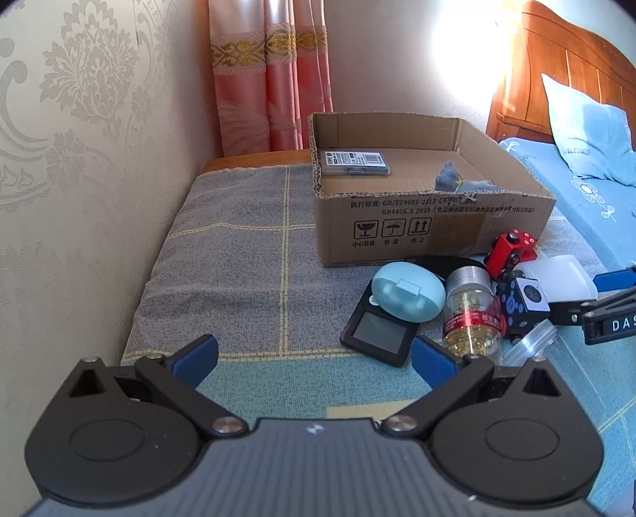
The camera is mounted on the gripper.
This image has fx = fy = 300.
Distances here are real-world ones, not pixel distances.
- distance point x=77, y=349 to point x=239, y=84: 18.7 in
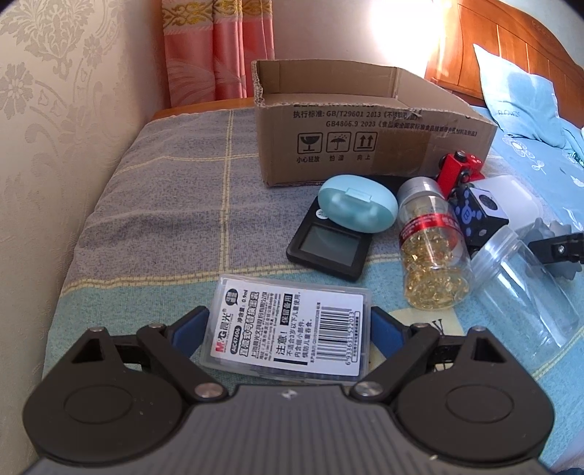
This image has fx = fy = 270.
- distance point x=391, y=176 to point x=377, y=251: 3.5 in
